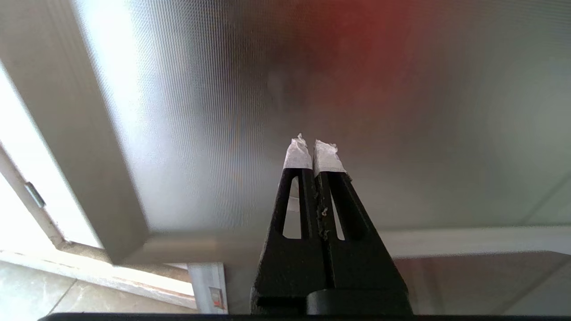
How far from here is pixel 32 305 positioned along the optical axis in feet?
3.32

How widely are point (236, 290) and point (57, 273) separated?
3.249 ft

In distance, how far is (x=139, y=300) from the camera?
1.06m

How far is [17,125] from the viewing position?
68.8 centimetres

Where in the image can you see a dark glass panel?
(401,112)

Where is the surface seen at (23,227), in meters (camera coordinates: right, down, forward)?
(-0.872, 0.217, 0.947)

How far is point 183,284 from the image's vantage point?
1006 mm

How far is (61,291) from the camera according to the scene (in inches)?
41.44

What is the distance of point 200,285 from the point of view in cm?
54.8

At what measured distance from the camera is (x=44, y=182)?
0.81 meters

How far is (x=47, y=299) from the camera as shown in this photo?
1.03 metres

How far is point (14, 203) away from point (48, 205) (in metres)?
0.09

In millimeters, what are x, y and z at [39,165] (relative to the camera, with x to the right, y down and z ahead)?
(-667, 9, 771)
